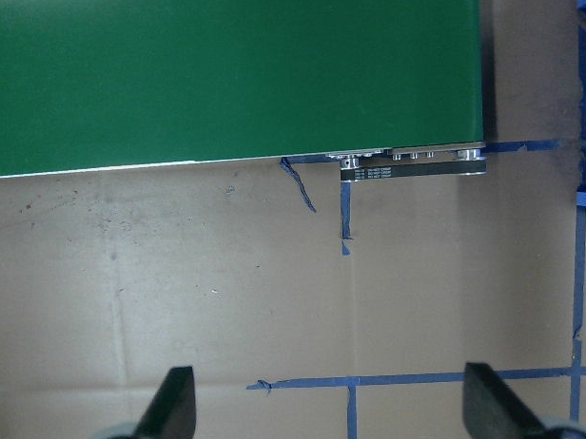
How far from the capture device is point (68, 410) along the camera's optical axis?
48.9 centimetres

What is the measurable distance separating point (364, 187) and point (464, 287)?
0.148 m

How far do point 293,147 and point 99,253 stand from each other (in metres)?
0.243

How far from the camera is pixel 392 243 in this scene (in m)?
0.456

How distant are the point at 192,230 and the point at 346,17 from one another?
0.824 ft

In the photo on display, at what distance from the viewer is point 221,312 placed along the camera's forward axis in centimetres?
47.0

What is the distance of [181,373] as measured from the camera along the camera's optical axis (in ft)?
0.462

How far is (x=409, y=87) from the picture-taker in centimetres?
36.8

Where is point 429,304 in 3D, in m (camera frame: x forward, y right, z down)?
(0.463, 0.143, 0.089)

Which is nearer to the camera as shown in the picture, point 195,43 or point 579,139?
point 195,43

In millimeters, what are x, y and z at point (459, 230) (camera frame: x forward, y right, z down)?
(452, 171, 11)

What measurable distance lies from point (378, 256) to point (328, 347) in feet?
0.365

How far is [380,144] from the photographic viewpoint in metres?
0.372

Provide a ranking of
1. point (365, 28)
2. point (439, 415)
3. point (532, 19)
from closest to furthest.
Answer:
point (365, 28) → point (532, 19) → point (439, 415)

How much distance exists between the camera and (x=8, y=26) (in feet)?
1.222

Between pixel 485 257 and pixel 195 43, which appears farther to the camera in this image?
pixel 485 257

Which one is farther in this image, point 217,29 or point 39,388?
point 39,388

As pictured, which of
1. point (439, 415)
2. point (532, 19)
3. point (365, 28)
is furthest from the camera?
point (439, 415)

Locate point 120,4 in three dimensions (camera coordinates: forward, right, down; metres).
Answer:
(0.367, -0.144, -0.180)

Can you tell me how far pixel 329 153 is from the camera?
377 millimetres

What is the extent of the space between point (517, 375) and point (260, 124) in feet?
1.230

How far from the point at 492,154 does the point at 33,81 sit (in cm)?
43.0

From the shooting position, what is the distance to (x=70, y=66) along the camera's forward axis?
37.5 centimetres
